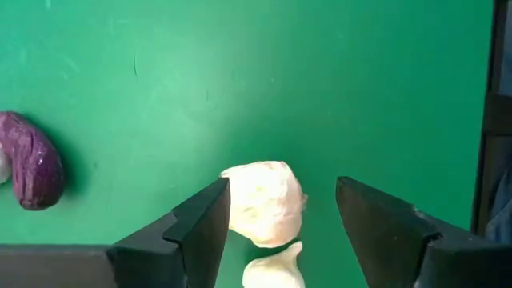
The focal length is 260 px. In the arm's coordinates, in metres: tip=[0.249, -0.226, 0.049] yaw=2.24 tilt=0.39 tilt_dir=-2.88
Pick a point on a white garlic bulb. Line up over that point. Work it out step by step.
White garlic bulb: at (262, 203)
Where the gripper would land: (276, 187)
Gap right in the image ≈ -0.006 m
Gap up in the image ≈ -0.007 m
Image right, in the arm's axes = (cos(yaw), sin(yaw)) = (cos(2.24), sin(2.24)) = (-0.620, 0.784)
Image up, in the arm's axes = (-sin(yaw), cos(yaw)) = (-0.784, -0.620)
Move = gap right · image right + gap up · image up = -0.006 · (-0.620, 0.784) + (-0.007) · (-0.784, -0.620) = (0.009, 0.000) m
New position = tip + move = (0.249, -0.226) + (0.009, 0.000) = (0.258, -0.226) m
Distance to move = √(0.009² + 0.000²) = 0.009 m
Lined up before moving (within 0.02 m)? 0.009 < 0.02, so yes
